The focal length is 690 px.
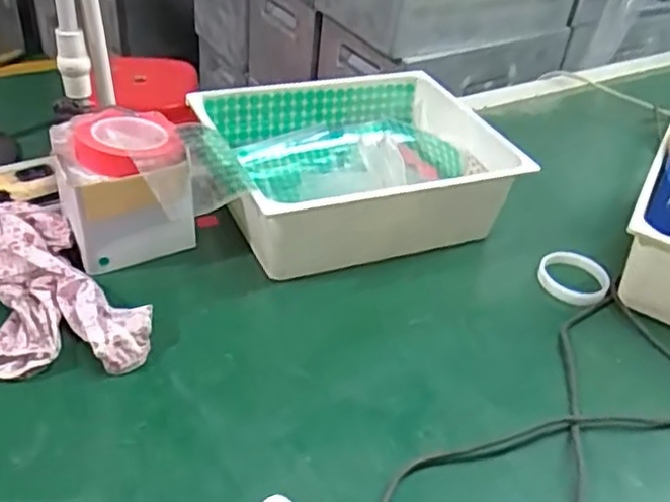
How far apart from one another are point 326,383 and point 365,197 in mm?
205

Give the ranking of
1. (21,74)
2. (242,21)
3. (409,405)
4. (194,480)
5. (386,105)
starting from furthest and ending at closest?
(21,74) → (242,21) → (386,105) → (409,405) → (194,480)

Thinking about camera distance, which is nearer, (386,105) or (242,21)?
(386,105)

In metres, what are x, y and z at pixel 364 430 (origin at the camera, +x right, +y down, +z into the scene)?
(0.027, 0.165, 0.632)

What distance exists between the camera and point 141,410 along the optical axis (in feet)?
2.055

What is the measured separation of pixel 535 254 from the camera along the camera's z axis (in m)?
0.903

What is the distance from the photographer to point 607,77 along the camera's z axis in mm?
1407

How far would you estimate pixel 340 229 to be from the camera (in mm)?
761

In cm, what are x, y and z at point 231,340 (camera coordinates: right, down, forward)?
(-10.5, 9.1, 69.8)

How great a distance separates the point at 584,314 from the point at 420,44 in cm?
83.5

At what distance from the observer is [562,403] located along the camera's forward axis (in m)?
0.682

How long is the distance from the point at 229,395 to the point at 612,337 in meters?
0.434

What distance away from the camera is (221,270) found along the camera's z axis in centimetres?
79.6

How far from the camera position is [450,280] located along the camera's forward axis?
827 mm

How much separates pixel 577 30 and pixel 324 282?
1223 mm

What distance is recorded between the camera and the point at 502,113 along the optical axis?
125.5 centimetres

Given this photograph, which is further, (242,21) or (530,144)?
(242,21)

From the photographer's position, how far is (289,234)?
0.735 m

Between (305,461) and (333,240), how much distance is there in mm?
261

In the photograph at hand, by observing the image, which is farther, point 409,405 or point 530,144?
point 530,144

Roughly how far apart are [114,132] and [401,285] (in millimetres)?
371

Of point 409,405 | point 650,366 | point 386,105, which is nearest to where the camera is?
point 409,405

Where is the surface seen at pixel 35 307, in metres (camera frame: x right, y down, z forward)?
(-0.297, 0.056, 0.683)
